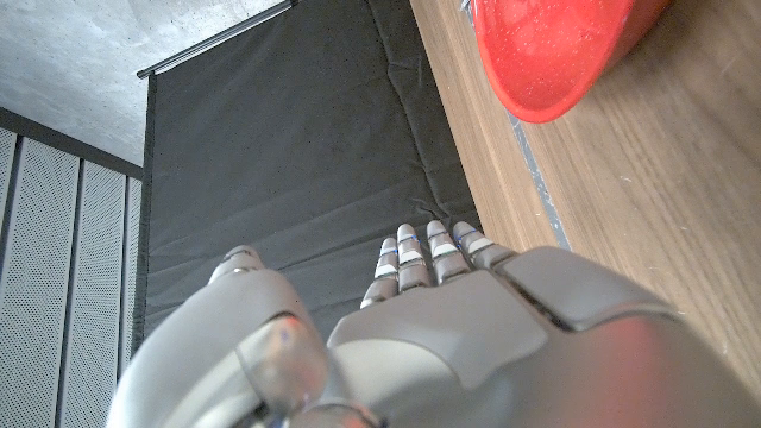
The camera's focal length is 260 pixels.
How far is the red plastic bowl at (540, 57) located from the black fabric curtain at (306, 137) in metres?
Around 0.595 m.
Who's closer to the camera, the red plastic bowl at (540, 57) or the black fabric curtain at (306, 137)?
The red plastic bowl.
